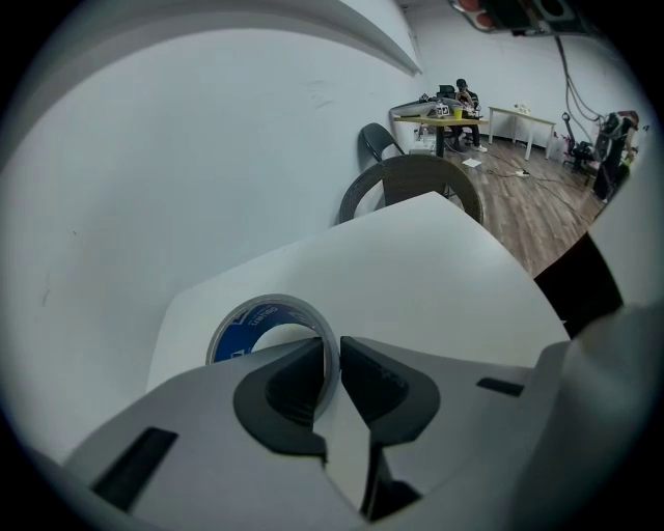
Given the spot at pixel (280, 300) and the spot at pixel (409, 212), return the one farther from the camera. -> The spot at pixel (409, 212).
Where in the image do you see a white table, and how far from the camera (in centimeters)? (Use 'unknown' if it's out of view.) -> (415, 271), 14.8cm
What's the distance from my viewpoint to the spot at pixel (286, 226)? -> About 52.2cm.
